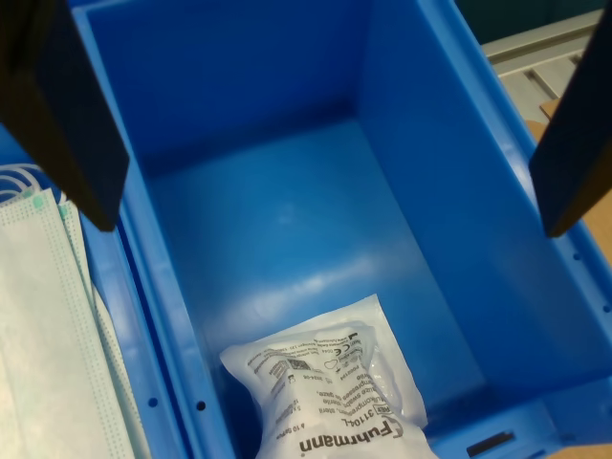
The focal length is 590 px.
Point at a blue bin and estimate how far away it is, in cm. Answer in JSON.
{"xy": [330, 152], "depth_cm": 35.8}
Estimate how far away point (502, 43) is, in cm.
44.9
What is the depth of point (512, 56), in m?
0.446
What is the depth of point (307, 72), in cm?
32.8
